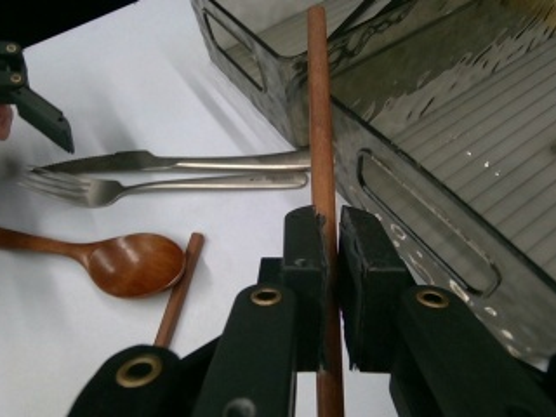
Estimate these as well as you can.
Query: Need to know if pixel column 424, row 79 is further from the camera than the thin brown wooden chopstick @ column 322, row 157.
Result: yes
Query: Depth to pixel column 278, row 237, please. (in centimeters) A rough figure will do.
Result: 23 centimeters
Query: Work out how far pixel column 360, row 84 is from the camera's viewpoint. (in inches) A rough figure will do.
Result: 8 inches
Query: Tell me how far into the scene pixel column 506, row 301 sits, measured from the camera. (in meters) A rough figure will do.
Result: 0.14 meters
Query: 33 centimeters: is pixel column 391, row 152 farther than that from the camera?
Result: no
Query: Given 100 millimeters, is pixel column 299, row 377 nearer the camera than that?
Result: no
